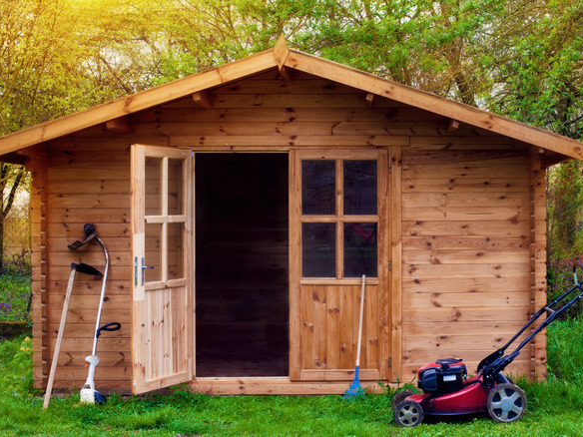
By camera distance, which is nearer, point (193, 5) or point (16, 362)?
point (16, 362)

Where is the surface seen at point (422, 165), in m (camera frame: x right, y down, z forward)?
(1.13, -0.46, 5.84)

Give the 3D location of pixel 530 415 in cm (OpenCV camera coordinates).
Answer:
(179, 147, 507)

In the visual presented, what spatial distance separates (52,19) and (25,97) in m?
1.10

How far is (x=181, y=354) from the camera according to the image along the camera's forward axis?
18.8 feet

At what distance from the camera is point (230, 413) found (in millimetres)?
5308

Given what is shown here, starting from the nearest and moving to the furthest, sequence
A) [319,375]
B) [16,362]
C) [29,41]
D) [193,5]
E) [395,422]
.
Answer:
1. [395,422]
2. [319,375]
3. [16,362]
4. [29,41]
5. [193,5]

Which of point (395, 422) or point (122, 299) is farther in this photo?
point (122, 299)

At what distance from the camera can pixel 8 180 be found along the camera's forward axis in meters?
9.03

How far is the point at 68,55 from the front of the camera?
972cm

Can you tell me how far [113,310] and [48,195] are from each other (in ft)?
3.77

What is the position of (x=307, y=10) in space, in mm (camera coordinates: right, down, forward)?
(244, -3078, 10091)

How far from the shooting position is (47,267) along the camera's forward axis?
5.94 metres

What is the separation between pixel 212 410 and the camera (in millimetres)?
5369

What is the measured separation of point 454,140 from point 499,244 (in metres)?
0.98

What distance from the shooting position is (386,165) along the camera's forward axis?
5809 mm

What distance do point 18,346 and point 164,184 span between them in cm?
359

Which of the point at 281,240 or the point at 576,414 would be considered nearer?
the point at 576,414

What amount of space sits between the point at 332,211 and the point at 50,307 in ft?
8.45

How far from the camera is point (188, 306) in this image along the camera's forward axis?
229 inches

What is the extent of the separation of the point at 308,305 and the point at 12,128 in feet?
18.5

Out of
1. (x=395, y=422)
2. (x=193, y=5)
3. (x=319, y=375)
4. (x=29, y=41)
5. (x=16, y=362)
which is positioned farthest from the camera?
(x=193, y=5)

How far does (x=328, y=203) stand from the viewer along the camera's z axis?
579 centimetres
